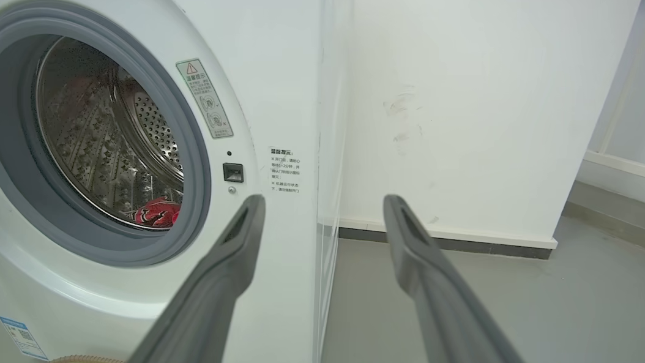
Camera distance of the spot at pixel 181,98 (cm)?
32.0 centimetres
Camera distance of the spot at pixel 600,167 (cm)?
130.1 centimetres
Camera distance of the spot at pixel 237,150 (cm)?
33.4 centimetres
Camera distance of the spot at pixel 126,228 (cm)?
50.5 centimetres
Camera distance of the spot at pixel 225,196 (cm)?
36.2 centimetres
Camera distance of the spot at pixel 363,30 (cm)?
81.6 centimetres
